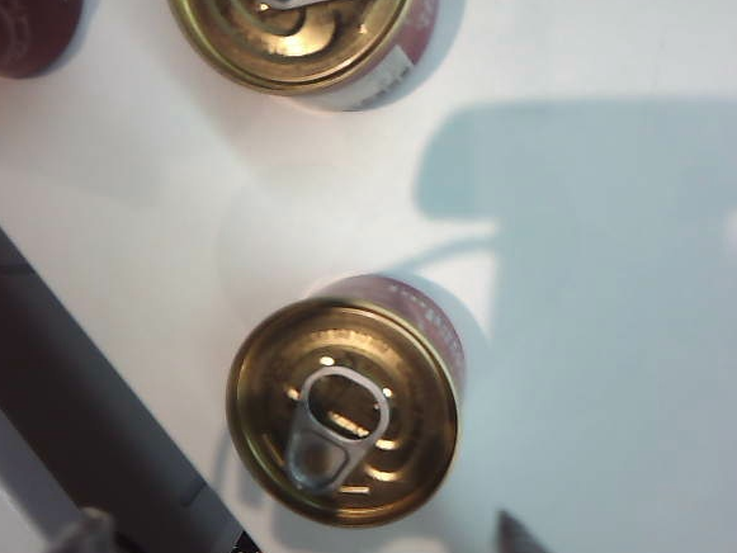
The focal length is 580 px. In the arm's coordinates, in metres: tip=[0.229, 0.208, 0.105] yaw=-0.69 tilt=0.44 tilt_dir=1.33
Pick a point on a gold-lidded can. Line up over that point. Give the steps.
Gold-lidded can: pixel (345, 383)
Spot straight below the gripper: (347, 450)
Gap right in the picture ≈ -0.001 m
Gap up in the picture ≈ 0.014 m
Picture right, in the arm's axes = (cos(yaw), sin(yaw)) = (cos(-0.69), sin(-0.69)) = (0.771, -0.637)
Picture up, in the arm's axes = (-sin(yaw), cos(yaw)) = (0.637, 0.771)
Move = gap right × picture right + gap up × picture up = -0.001 × (0.771, -0.637) + 0.014 × (0.637, 0.771) = (0.008, 0.011) m
New position = tip + move = (0.229, 0.208) + (0.008, 0.011) = (0.237, 0.219) m
Distance to move = √(0.008² + 0.011²) = 0.014 m
Lined up before moving (within 0.02 m)? 0.014 < 0.02, so yes
